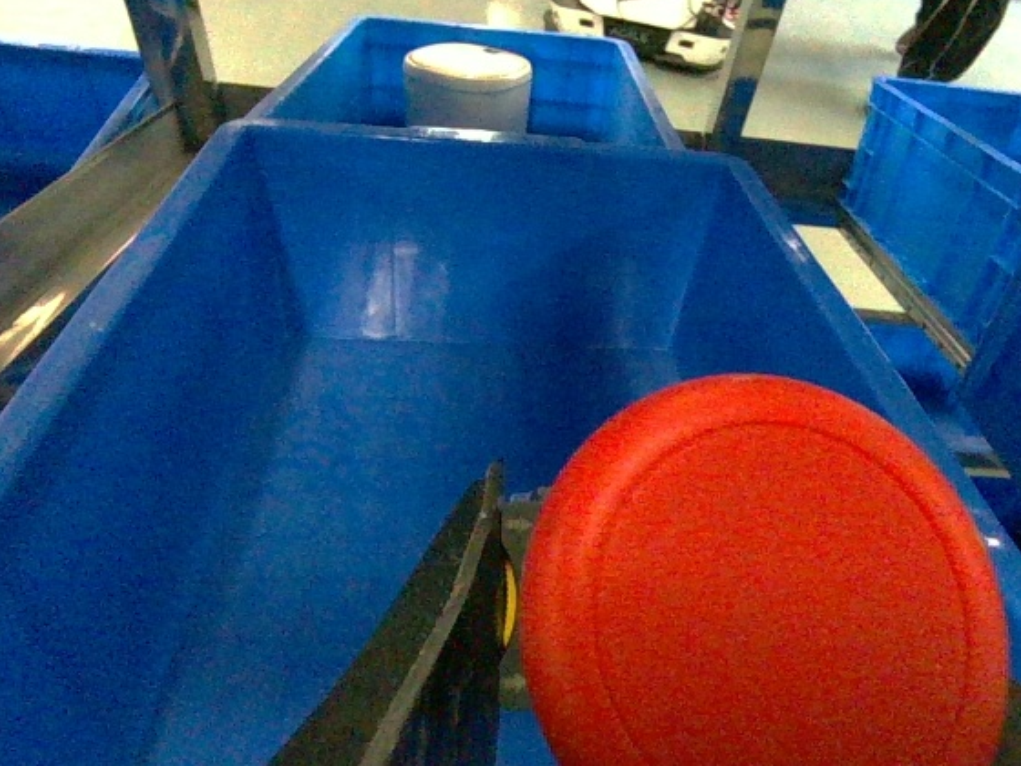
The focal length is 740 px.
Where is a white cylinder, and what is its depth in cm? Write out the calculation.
Position in the image: (469, 84)
Edge pixels: (403, 81), (529, 91)
Span in the image = sqrt((529 - 403)^2 + (91 - 81)^2) = 126 px
Physical span ≈ 14.0 cm
Distance = focal length * physical span / span in the image = 740 * 14.0 / 126 = 82.2 cm
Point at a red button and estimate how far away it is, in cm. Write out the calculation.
Position in the image: (764, 593)
Edge pixels: (524, 569), (994, 569)
Span in the image = 994 - 524 = 470 px
Physical span ≈ 4.0 cm
Distance = focal length * physical span / span in the image = 740 * 4.0 / 470 = 6.3 cm
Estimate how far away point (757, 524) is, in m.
0.062
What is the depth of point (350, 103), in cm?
81.6
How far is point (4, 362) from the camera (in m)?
0.565
